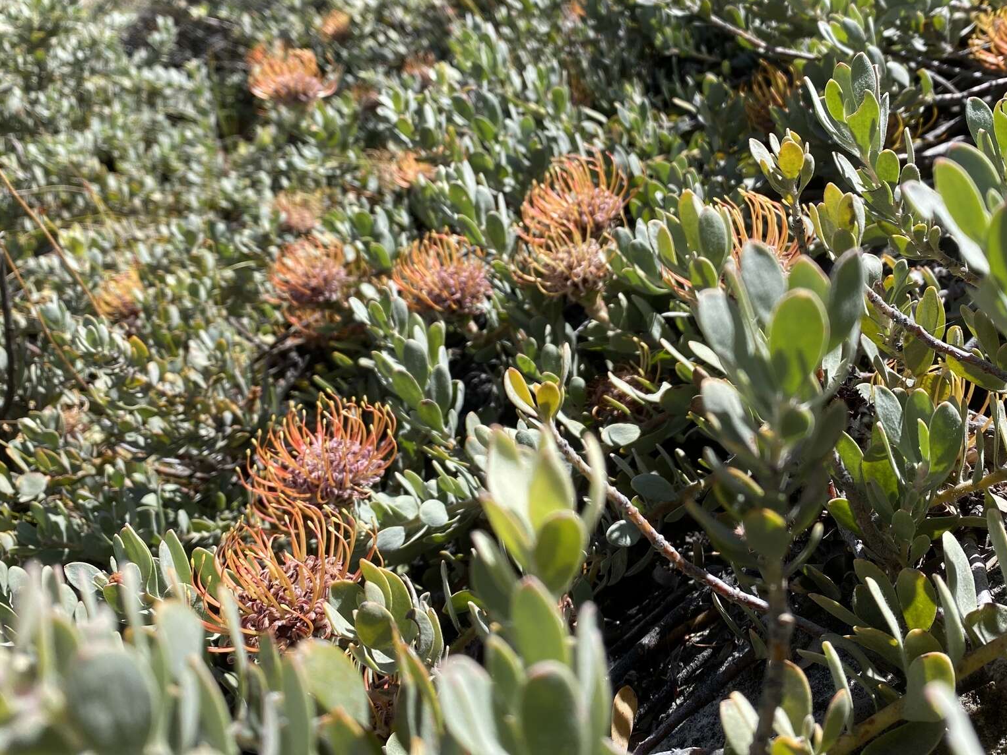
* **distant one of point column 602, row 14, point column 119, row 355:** point column 602, row 14
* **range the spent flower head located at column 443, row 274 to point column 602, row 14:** 0.645 m
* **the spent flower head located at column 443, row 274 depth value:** 0.959 m
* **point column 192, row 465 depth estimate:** 1.077 m
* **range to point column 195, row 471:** 1.066 m
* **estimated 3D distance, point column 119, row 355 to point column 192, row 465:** 0.133 m
